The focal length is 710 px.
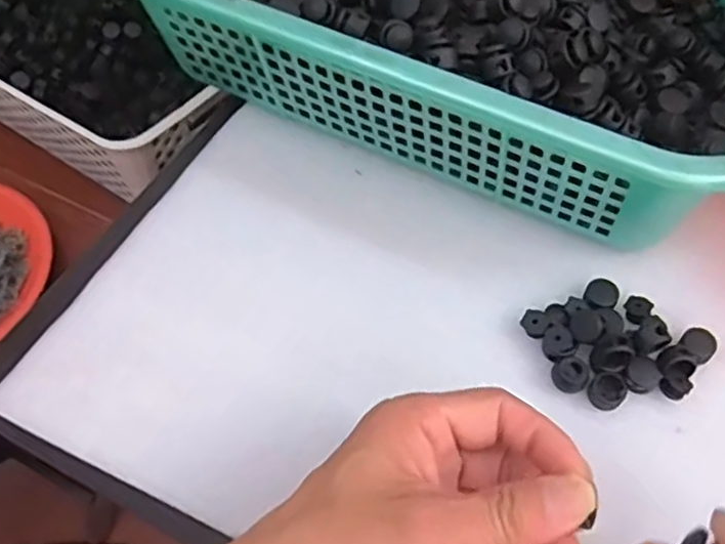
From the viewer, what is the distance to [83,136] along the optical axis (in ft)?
1.993

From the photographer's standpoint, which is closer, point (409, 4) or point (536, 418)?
point (536, 418)

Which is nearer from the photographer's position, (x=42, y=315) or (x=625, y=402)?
(x=625, y=402)

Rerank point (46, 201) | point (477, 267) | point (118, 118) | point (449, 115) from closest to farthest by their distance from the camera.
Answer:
point (449, 115) < point (477, 267) < point (118, 118) < point (46, 201)

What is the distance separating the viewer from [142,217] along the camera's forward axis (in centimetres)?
39.8

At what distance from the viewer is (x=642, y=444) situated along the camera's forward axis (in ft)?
1.058

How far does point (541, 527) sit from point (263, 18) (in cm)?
25.6

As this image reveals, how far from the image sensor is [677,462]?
31.8 centimetres

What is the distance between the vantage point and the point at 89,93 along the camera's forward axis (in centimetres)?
65.0

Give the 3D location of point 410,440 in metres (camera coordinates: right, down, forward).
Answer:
(0.017, 0.060, 0.254)

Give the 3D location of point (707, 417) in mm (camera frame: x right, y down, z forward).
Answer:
(166, 70, 328)

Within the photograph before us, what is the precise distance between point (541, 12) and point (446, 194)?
108 mm

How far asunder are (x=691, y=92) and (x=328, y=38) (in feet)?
0.659

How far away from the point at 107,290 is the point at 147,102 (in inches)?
12.34

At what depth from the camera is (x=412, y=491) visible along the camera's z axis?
241 mm

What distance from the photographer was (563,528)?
233 millimetres

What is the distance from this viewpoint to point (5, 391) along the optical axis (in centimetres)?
34.6

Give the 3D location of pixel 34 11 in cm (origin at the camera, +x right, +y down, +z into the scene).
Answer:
(-31.1, -24.8, 70.6)

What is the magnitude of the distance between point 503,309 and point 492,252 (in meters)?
0.038

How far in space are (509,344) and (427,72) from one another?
138mm

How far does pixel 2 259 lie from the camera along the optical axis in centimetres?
61.8

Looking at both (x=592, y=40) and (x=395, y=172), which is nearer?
(x=592, y=40)

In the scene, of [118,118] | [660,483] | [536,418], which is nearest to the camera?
[536,418]
